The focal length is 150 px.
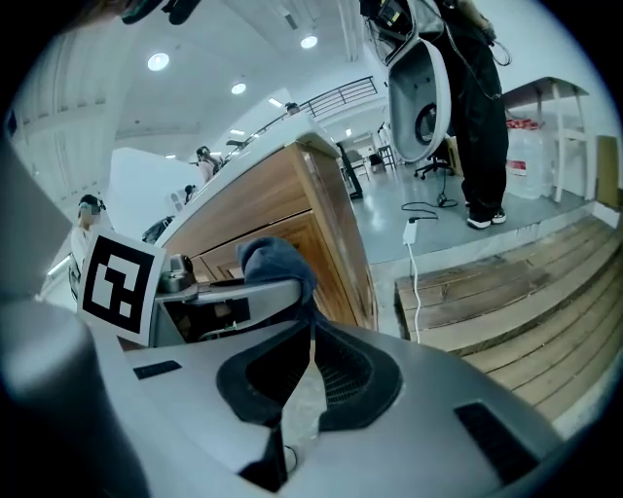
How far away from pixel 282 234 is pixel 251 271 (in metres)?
0.067

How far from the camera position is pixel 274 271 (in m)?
0.143

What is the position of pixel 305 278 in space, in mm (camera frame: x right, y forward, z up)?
(-8, 153, -31)

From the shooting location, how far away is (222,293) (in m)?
0.096

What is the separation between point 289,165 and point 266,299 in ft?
0.441

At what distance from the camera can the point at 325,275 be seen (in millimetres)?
204

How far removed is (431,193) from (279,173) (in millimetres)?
1437

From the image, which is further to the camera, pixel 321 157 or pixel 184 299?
pixel 321 157

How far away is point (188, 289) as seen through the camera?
92 mm

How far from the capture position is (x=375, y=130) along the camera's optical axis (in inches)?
157.65

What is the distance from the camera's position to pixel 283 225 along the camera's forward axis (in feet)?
0.593

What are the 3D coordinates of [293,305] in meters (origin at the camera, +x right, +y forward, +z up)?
(-0.020, 0.149, -0.060)

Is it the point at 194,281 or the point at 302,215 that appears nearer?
the point at 194,281

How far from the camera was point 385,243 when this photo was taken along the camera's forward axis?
69.4cm

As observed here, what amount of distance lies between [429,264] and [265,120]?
654.3 centimetres

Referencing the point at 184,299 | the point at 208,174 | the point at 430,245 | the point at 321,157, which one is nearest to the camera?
the point at 184,299

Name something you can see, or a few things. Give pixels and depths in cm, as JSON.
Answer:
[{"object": "cloth", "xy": [276, 265], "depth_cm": 14.5}]

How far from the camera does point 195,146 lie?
134.84 inches
